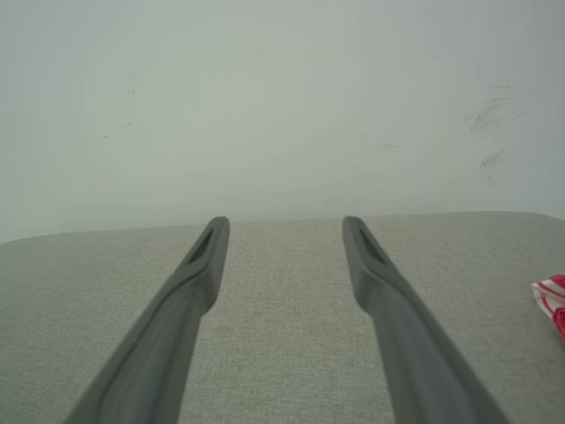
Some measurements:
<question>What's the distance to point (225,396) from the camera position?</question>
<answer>21.9 centimeters</answer>
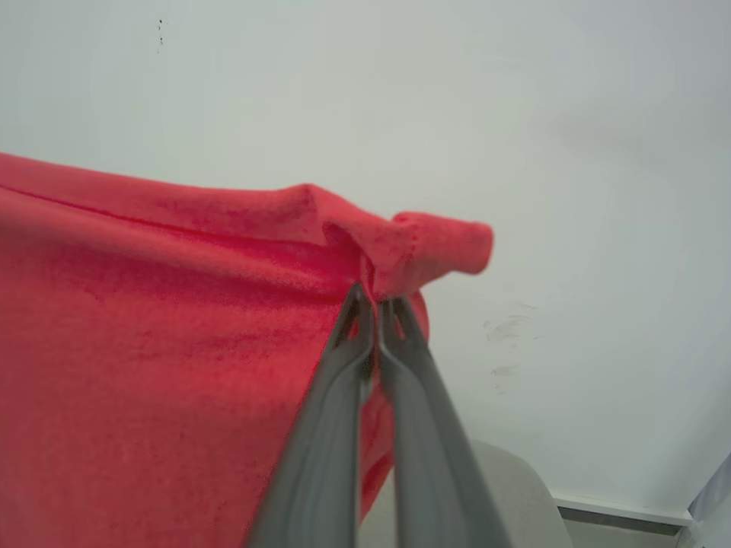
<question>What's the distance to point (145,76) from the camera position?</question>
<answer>59.3 centimeters</answer>
